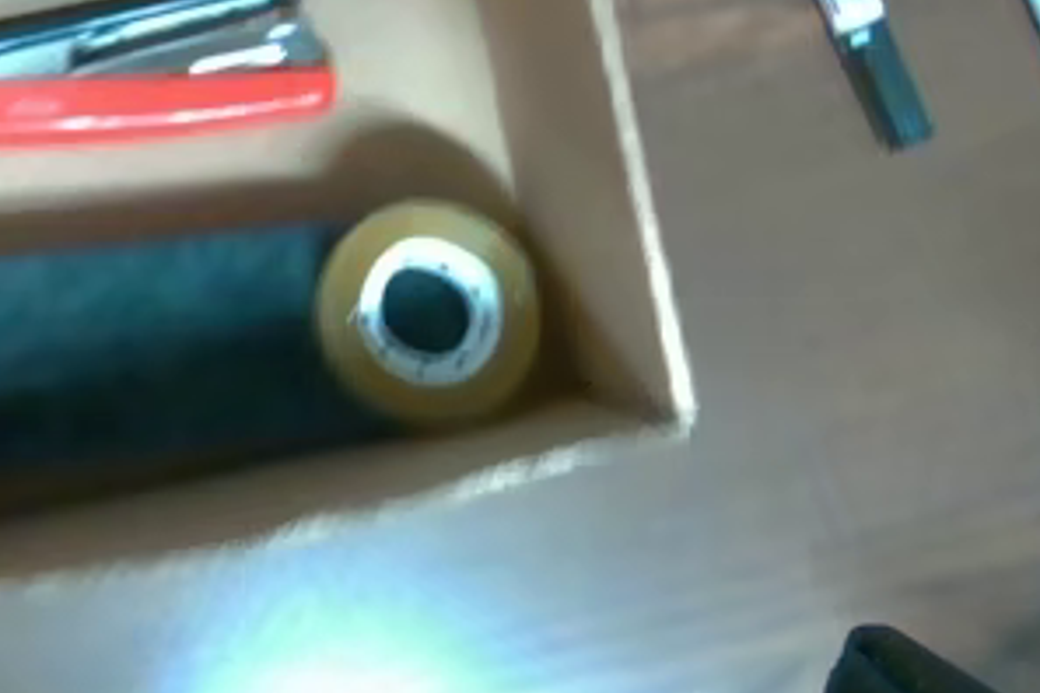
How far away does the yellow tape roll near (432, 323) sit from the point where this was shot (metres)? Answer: It's about 0.289 m away.
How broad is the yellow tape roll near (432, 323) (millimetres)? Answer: That'd be about 56 mm.
